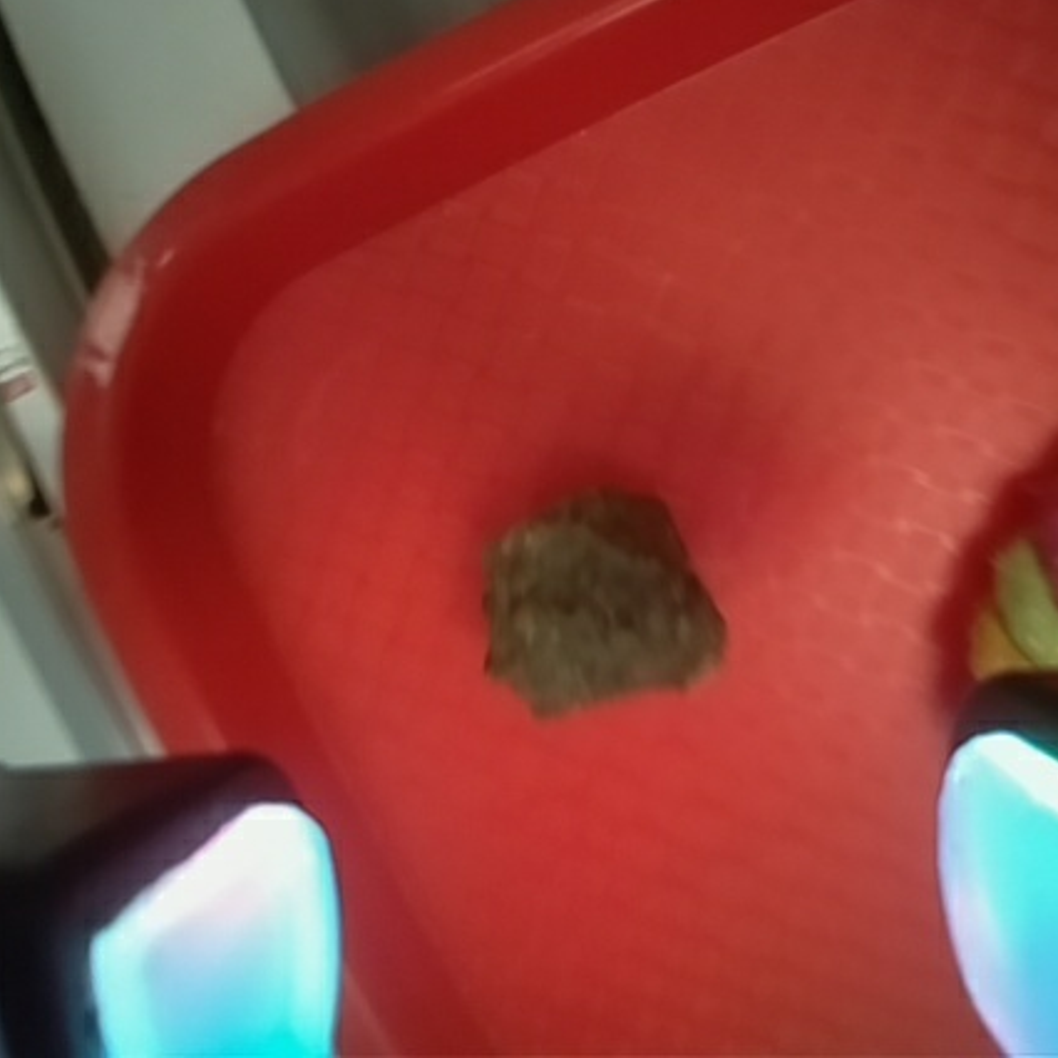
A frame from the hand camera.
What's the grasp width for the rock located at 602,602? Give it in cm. 3.1 cm
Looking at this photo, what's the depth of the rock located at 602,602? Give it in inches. 4.4 in
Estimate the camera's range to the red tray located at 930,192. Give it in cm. 12.9 cm
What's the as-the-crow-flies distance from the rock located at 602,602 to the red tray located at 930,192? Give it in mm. 82 mm
